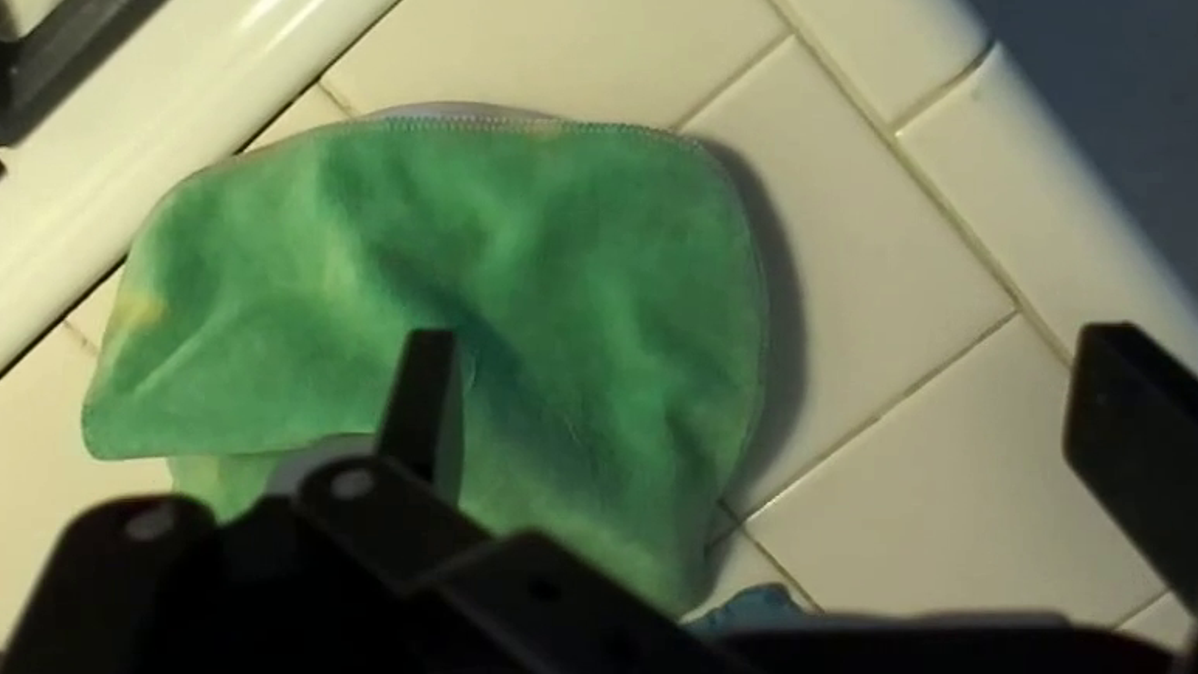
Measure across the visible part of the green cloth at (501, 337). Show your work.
Physical size ≈ 18.3 cm
Endpoints: (129, 259), (761, 392)
Size in pixels = √((761 − 129)² + (392 − 259)²) = 646 px
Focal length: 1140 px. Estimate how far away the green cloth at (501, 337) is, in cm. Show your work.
Depth = focal length × physical size / size in pixels = 1140 × 18.3 / 646 = 32.3 cm
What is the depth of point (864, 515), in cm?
36.2
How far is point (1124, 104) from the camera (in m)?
1.312
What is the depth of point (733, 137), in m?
0.335
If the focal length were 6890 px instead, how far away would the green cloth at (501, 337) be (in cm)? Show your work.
Depth = focal length × physical size / size in pixels = 6890 × 18.3 / 646 = 195.2 cm
